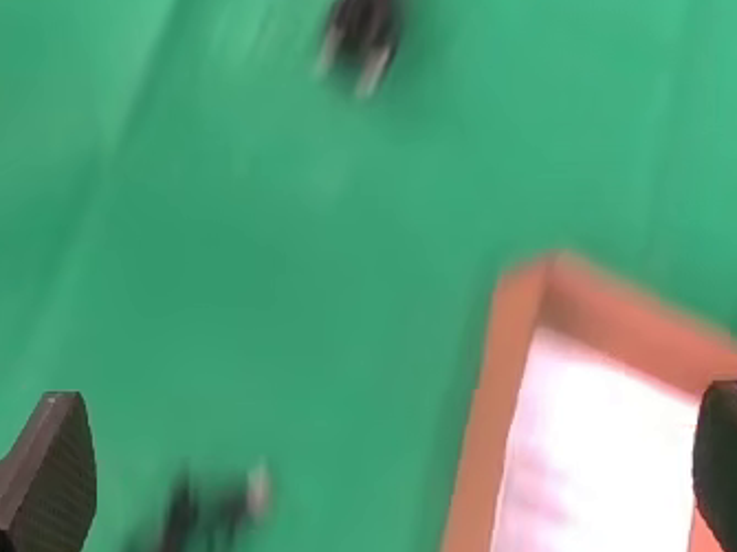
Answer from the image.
In camera coordinates, the surface at (588, 119) has a depth of 663 mm.
Going straight from the surface at (584, 258) to the surface at (432, 5) covers 187 mm.
The distance between the lens and the surface at (432, 5) is 627 mm.
